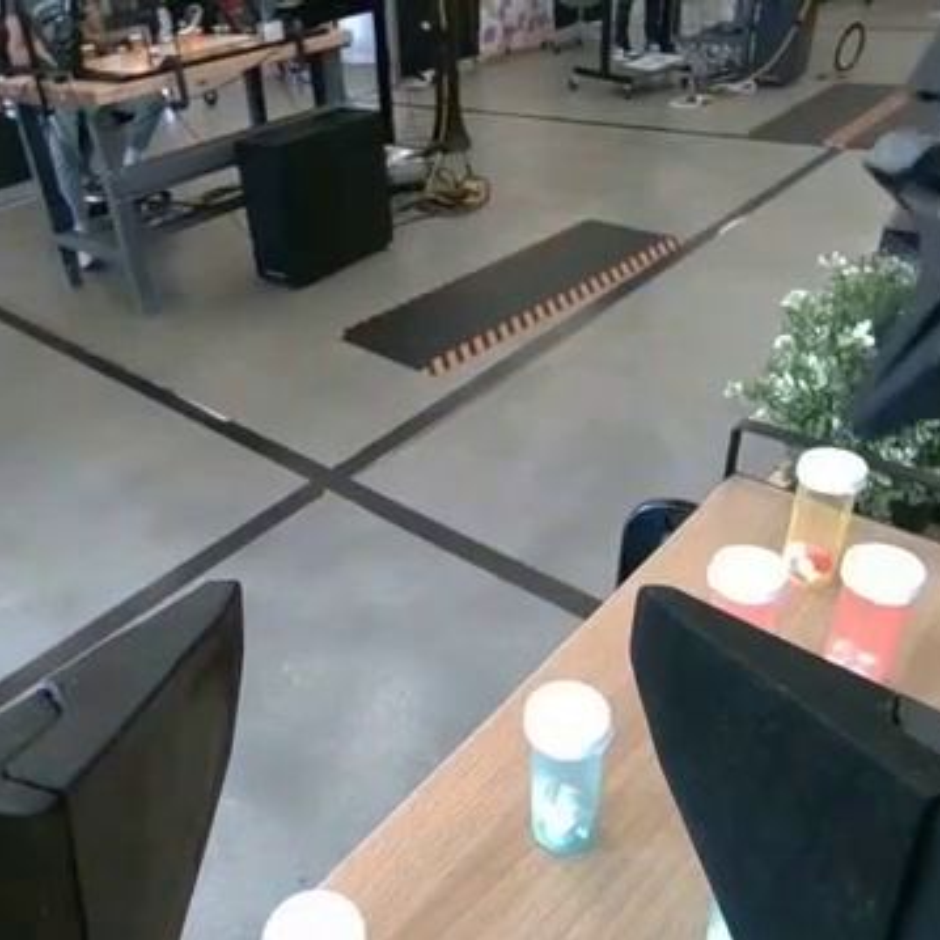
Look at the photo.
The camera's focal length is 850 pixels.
I'd like the distance from the camera to the white cap located at (566, 708). Answer in mm. A rough figure will do. Digits only. -> 276
What would you say the width of the white cap located at (566, 708) is (mm)? A rough figure will do. Digits only. -> 26
